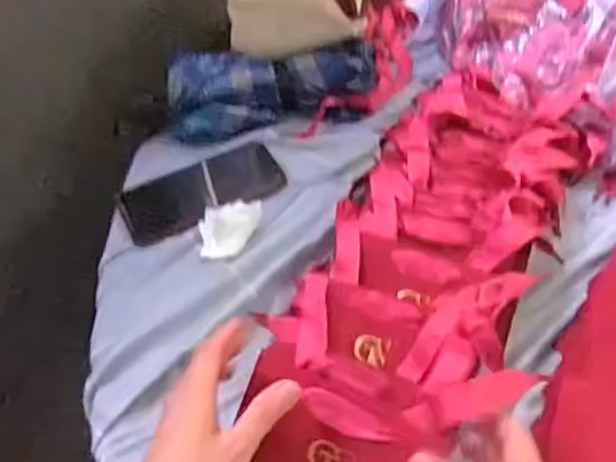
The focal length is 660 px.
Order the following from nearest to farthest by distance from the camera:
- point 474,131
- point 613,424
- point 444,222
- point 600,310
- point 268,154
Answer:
point 613,424 → point 600,310 → point 444,222 → point 474,131 → point 268,154

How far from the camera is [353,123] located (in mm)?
749

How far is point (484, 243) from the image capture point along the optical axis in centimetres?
54.9

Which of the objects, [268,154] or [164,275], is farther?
[268,154]

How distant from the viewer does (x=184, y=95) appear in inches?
28.30

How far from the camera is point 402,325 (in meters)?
0.533

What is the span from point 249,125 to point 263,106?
1.05 inches

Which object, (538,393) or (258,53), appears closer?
(538,393)

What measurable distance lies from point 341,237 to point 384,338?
98 millimetres

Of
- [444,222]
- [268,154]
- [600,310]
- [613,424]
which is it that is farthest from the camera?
[268,154]

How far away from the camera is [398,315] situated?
0.536m

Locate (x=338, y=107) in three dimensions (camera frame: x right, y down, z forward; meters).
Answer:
(0.035, -0.140, 0.739)

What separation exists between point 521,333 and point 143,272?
34.9cm

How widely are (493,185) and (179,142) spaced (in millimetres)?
342

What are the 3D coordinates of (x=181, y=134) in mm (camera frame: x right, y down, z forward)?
(-136, -105, 726)

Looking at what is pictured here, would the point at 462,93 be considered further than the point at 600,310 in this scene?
Yes

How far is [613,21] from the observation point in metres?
0.682

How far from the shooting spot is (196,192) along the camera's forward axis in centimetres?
68.8

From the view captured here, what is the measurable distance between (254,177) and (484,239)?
260 millimetres

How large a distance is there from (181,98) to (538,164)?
1.246ft

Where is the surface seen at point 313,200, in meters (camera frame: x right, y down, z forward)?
(0.006, -0.032, 0.680)

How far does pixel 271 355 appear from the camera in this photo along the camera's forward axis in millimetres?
468

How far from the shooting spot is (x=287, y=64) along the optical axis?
2.416ft
